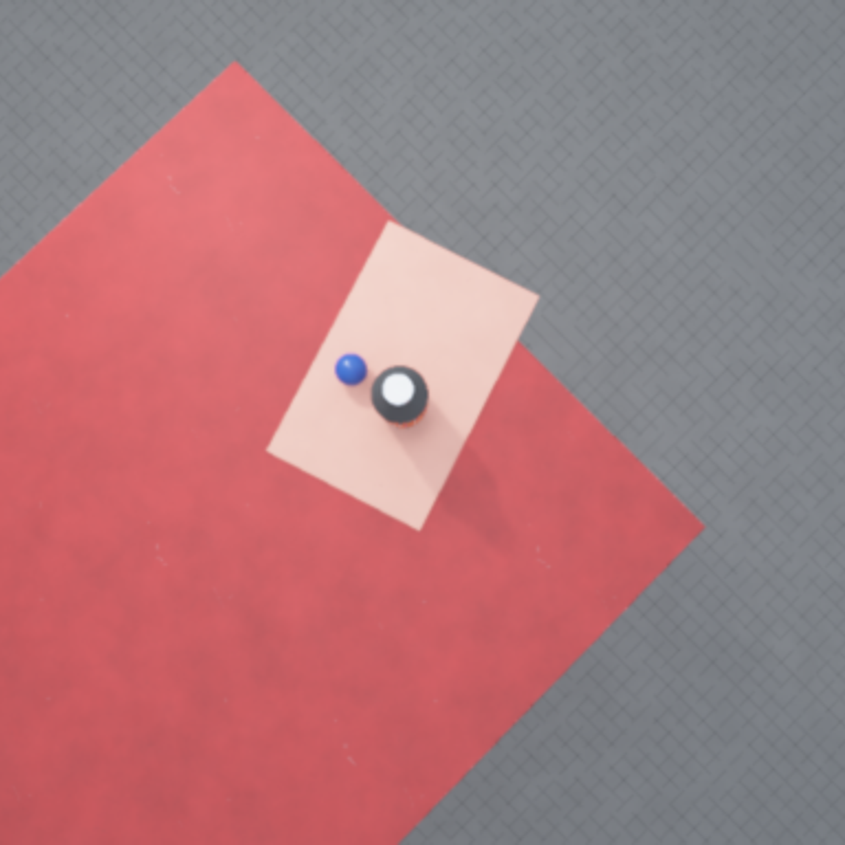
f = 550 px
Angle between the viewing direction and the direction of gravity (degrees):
4°
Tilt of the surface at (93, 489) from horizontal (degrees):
0°
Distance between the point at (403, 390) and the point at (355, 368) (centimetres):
13.6 cm
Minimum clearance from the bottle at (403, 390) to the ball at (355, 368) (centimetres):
2.3 cm
